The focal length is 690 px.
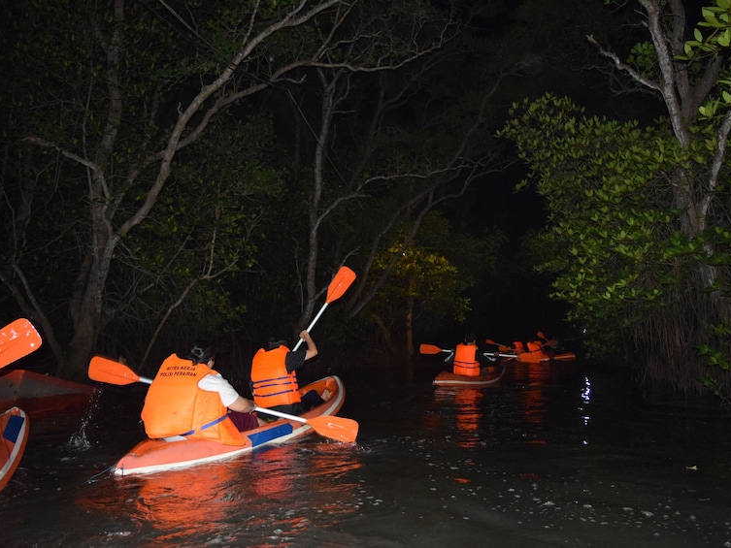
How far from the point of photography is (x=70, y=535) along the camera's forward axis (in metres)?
4.35

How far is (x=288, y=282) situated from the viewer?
646 inches

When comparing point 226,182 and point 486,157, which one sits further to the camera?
point 486,157

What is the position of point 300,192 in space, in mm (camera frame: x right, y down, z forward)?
(-1559, -1957, 16482)

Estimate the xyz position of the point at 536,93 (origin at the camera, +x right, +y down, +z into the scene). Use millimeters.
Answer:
(4618, -4880, 18455)

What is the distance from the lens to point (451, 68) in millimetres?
21005

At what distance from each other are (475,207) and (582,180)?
24064mm

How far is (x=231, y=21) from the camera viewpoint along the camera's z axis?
34.0 feet

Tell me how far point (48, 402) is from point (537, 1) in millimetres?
14383

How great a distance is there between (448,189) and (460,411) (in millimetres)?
19125

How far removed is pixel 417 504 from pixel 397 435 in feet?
9.74

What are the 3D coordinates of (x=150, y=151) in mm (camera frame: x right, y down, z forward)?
(-3669, -2093, 11799)

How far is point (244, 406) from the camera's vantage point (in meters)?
6.30

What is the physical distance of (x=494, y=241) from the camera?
22.7 meters

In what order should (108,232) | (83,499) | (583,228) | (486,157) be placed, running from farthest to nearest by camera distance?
(486,157) → (108,232) → (583,228) → (83,499)

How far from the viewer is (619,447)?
281 inches

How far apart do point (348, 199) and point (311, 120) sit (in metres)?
6.46

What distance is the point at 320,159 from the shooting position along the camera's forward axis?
15394 millimetres

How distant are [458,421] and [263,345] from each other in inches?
290

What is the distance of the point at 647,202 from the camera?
376 inches

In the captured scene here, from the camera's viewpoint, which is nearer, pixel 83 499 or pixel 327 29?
pixel 83 499

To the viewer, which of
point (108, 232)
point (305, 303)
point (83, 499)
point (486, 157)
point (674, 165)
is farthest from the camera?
point (486, 157)

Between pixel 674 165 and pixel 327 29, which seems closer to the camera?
pixel 674 165
